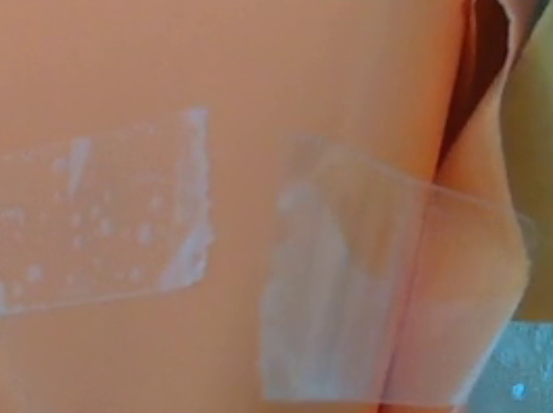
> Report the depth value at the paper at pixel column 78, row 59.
Its depth is about 8.7 centimeters.
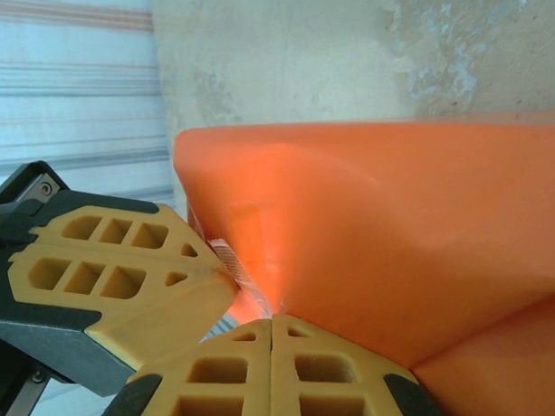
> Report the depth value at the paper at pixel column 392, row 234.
Its depth is about 6.2 centimeters.
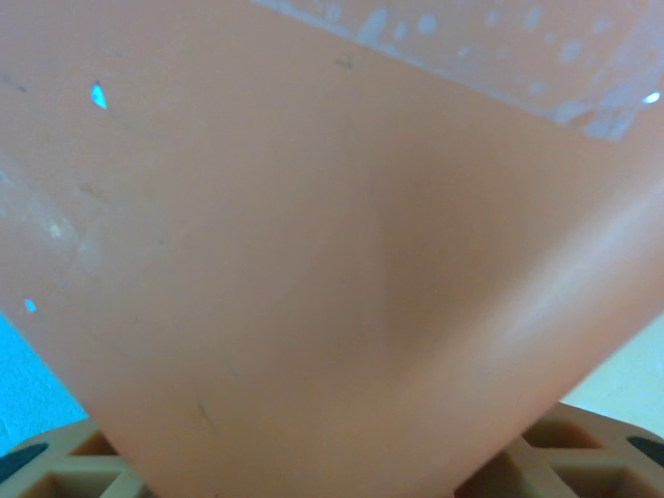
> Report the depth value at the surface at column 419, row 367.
Its depth is about 4.7 centimeters.
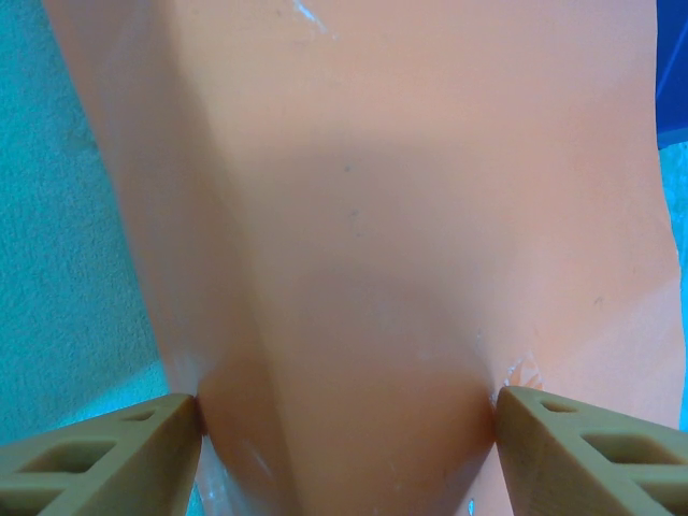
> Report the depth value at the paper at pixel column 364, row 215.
Its depth is about 8.0 centimeters.
